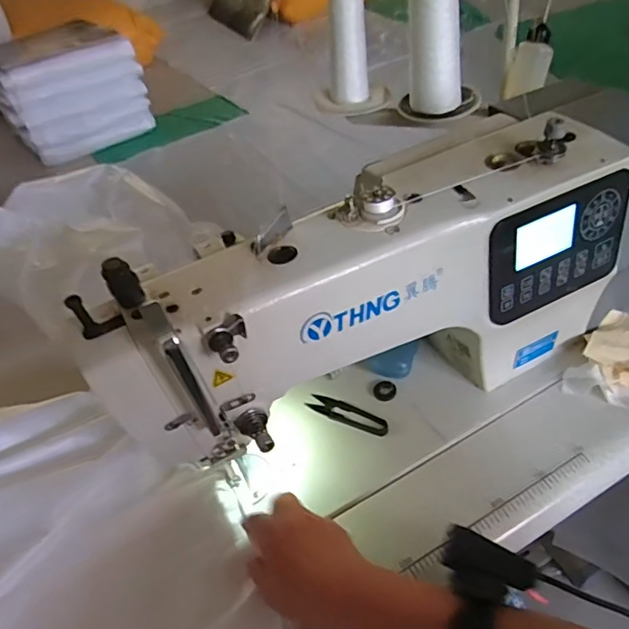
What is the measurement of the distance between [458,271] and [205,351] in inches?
8.00

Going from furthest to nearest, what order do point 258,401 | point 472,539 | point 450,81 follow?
1. point 450,81
2. point 258,401
3. point 472,539

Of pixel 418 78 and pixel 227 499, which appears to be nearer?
pixel 227 499

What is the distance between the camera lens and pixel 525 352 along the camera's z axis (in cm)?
54.0

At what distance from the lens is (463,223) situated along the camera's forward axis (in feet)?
1.32

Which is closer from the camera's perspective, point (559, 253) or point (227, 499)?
point (559, 253)

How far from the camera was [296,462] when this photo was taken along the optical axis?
0.54 m

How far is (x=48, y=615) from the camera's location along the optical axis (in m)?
0.42

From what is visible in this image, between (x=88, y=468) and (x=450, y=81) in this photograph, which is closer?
(x=88, y=468)

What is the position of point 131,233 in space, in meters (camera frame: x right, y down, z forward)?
(-0.434, -0.186, 1.400)

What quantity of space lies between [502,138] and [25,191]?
1.67 m

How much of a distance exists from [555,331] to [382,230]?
0.26 metres

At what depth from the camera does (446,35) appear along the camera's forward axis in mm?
760

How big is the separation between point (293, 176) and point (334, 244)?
2.48 metres

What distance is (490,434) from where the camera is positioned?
1.685 feet

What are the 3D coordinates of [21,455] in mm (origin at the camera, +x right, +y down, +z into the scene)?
(-261, 129, 503)

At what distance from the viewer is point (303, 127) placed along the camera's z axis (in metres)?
2.64

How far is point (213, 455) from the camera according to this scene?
445 millimetres

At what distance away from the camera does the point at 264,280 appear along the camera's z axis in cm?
38.0

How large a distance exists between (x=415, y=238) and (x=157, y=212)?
165.1 cm

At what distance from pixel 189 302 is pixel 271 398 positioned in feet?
0.33

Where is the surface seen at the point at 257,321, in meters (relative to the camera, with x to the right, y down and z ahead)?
(-0.037, 0.006, 0.363)

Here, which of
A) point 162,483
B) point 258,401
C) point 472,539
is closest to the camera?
point 472,539
